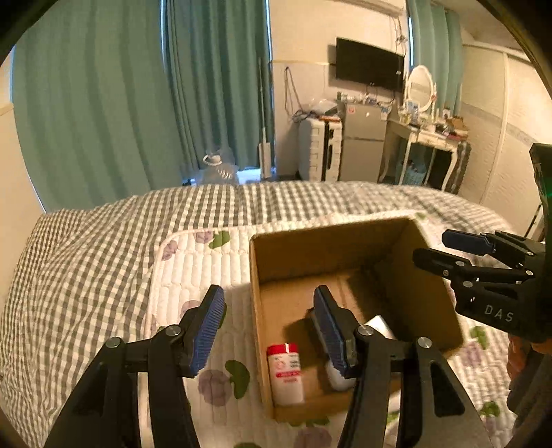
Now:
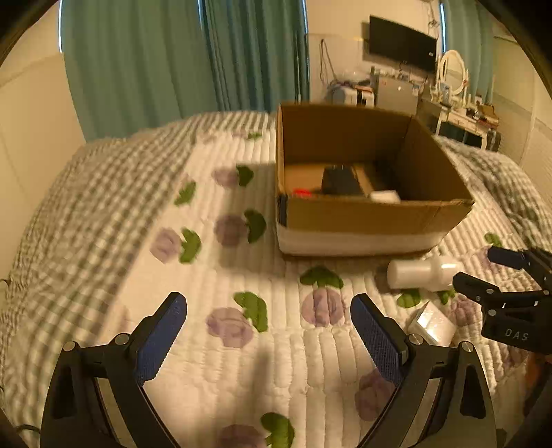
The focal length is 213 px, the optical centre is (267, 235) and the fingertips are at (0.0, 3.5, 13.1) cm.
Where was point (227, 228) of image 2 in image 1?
[212, 388]
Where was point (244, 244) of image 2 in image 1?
[231, 402]
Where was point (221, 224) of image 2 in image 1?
[205, 384]
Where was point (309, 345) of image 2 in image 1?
out of view
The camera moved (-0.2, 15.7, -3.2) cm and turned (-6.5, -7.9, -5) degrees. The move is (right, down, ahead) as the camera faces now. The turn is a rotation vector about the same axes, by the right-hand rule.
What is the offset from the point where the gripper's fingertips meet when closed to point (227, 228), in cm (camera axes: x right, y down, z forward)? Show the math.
Same point in image 1: (212, 388)
Lens distortion: too large to triangulate
Depth by eye: about 25.6 cm
Right of the camera = (x - centre x) * depth / focal length = (227 - 267) * 25.6 / 213 = -4.8 cm
Down from the camera = (y - centre y) * depth / focal length = (228 - 235) * 25.6 / 213 = -0.8 cm
Offset = (right, down, depth) - fingertips = (-4.8, -0.8, 25.6) - (0.0, 3.5, 13.1) = (-4.8, -4.3, 12.5) cm
Between the fingers? no
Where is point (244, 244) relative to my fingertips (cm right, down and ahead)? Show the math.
Same point in image 1: (231, 402)
Lens distortion: too large to triangulate
Depth by eye: about 24.7 cm
Right of the camera = (x - centre x) * depth / focal length = (244 - 267) * 24.7 / 213 = -2.7 cm
Down from the camera = (y - centre y) * depth / focal length = (244 - 235) * 24.7 / 213 = 1.0 cm
Offset = (right, down, depth) - fingertips = (-2.7, 1.0, 24.7) - (0.0, 3.5, 13.1) = (-2.7, -2.5, 11.6) cm
Between the fingers? no
